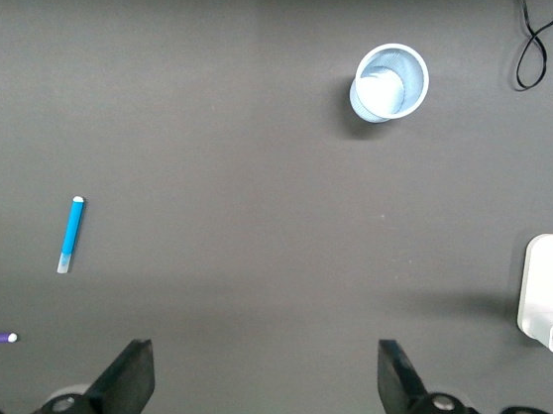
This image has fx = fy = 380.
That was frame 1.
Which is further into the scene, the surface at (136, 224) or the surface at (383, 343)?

surface at (136, 224)

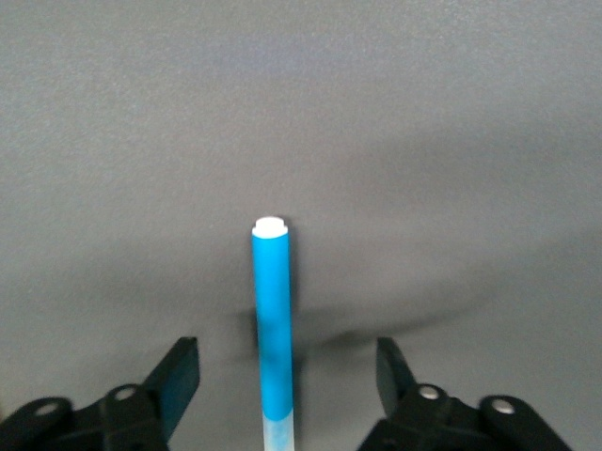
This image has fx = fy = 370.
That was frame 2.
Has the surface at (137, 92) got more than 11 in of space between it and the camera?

no

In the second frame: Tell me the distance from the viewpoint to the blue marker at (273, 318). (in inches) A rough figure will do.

6

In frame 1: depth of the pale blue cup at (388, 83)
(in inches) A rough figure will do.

21

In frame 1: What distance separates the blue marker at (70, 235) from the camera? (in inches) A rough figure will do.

25

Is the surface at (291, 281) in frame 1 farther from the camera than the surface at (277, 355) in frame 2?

yes

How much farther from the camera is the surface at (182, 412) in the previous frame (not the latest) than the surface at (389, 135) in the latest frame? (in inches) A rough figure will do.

20

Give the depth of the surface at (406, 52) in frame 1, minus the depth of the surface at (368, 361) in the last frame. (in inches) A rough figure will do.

12

